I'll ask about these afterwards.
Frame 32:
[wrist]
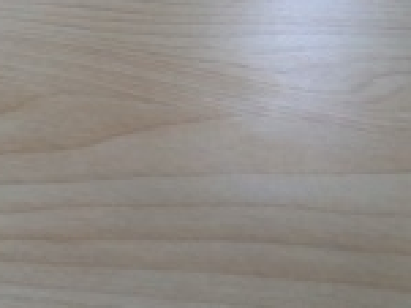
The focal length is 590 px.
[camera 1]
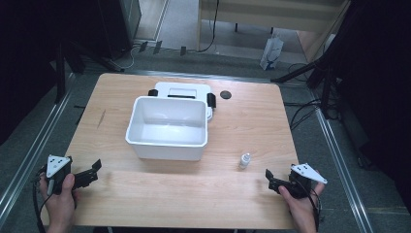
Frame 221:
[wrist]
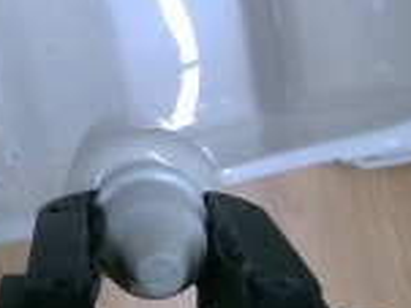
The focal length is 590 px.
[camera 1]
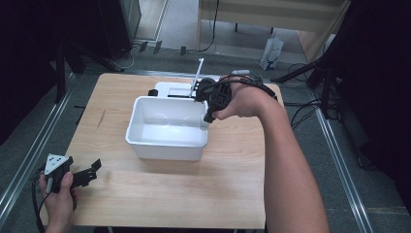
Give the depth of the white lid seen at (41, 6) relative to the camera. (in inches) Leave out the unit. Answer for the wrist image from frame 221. 11.2
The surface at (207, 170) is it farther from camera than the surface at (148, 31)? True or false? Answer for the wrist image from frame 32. false
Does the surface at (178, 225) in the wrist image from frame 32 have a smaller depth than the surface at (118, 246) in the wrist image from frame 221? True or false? false
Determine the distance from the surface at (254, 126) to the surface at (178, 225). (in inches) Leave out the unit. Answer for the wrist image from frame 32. 1.7
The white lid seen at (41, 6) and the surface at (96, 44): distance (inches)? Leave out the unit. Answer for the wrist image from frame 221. 1.2
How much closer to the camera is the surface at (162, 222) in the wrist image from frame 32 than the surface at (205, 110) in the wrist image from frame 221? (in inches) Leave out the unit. 6.1
